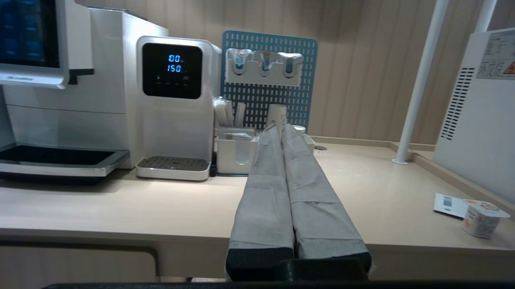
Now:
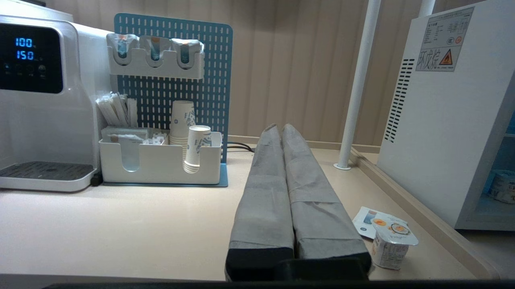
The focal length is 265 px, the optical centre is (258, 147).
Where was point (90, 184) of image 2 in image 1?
[209, 174]
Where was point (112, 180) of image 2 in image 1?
[225, 172]
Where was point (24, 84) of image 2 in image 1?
[170, 91]
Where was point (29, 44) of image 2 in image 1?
[177, 59]
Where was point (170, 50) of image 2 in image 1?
[278, 62]
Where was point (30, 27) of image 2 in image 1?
[180, 46]
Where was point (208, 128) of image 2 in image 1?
[303, 128]
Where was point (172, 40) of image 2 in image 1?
[279, 54]
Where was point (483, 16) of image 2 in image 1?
out of view
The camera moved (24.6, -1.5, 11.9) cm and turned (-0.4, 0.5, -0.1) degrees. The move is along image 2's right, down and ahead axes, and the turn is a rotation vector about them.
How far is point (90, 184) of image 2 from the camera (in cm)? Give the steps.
Match in image 1: (209, 174)
Lens distortion: small
Without the rotation = (209, 174) rotated by (0.4, -0.5, 0.1) degrees = (207, 172)
Disparity in x = 207 - 90 = 117 px
Pixels from centre = 207 - 258 = -51 px
Depth = (focal length * move right - pixels from centre * move ahead) / disparity = (265 * 24.6 - (-51) * 11.9) / 117 = (6519 - (-606.9)) / 117 = 7125.9 / 117 = 60.9 cm
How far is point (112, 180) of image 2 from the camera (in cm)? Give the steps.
Match in image 1: (225, 172)
Lens distortion: small
Without the rotation = (225, 172) rotated by (0.4, -0.5, 0.1) degrees = (223, 170)
Disparity in x = 223 - 112 = 111 px
Pixels from centre = 223 - 258 = -35 px
Depth = (focal length * move right - pixels from centre * move ahead) / disparity = (265 * 24.6 - (-35) * 11.9) / 111 = (6519 - (-416.5)) / 111 = 6935.5 / 111 = 62.5 cm
